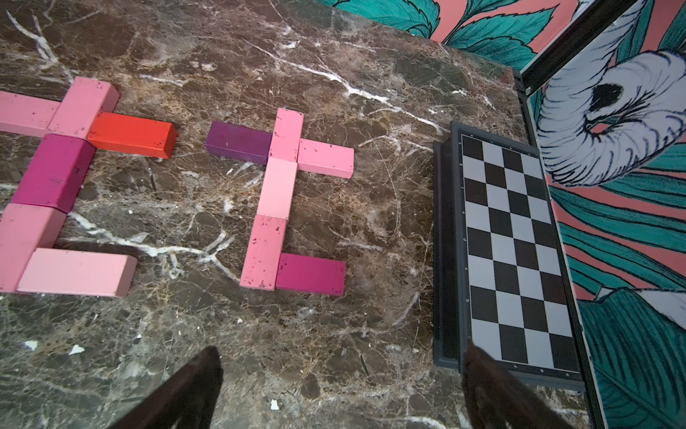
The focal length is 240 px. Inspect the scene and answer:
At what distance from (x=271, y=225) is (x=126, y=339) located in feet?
0.440

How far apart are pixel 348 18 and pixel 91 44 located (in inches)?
12.40

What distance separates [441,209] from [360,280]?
126mm

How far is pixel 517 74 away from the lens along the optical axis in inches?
17.86

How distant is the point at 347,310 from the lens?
228mm

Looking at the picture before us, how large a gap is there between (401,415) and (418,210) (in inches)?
7.40

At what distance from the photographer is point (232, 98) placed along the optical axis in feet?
0.893

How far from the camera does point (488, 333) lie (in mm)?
213

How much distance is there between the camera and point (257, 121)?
270 mm

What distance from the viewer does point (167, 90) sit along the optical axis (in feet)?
0.842

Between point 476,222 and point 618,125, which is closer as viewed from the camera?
point 476,222

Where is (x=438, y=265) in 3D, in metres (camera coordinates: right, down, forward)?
(0.107, 0.045, 0.260)

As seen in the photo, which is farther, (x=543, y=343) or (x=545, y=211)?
(x=545, y=211)

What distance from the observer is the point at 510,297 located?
0.230 meters

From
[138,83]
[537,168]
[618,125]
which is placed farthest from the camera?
[618,125]

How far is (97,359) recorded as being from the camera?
17.6 centimetres

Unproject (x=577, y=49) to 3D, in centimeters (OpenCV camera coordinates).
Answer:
(38.5, -25.9, 38.9)
